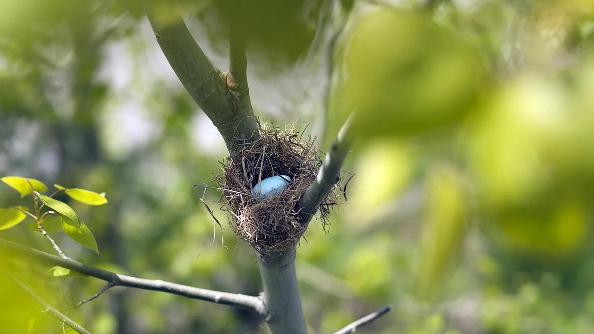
the sunlit leaf @ 441,230 longest dimension: 2.1 inches
spatial distance the tree branch @ 326,173 to the green blurred leaf @ 404,74: 9.7 inches
the tree branch @ 326,173_width: 0.6 inches
estimated width of the green blurred leaf @ 404,74: 1.8 inches
the green blurred leaf @ 404,74 camera distance: 8.5 inches
more remote of the sunlit leaf @ 441,230 and the tree branch @ 326,173: the tree branch
